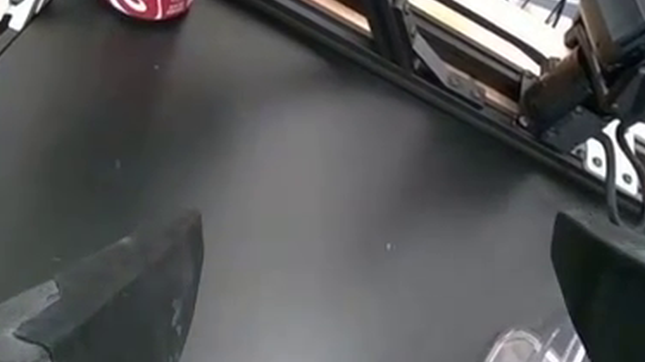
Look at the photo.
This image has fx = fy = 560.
Operator: What distance is the point at (571,112) from the camera at, in centimeters?
Robot: 41.1
Operator: What distance is the point at (380,54) from the camera at, in centimeters?
Robot: 42.1
Operator: What distance is the point at (345,235) from the camera at, in centimeters?
Robot: 35.4
